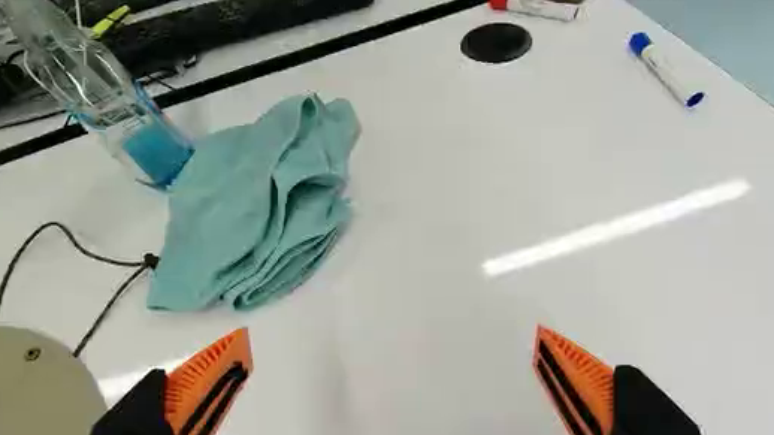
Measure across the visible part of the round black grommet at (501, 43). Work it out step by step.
True size ≈ 8.9 cm
Opposite edges: (460, 43), (531, 43)
Apparent size = 531 - 460 = 71 px
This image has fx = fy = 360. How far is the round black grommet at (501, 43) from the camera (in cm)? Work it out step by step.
Depth = focal length × true size / apparent size = 360 × 8.9 / 71 = 45.1 cm
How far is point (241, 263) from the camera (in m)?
0.32
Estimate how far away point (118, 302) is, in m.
0.34
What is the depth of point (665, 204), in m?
0.31
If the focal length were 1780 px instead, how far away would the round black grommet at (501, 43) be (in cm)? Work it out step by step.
Depth = focal length × true size / apparent size = 1780 × 8.9 / 71 = 223.1 cm
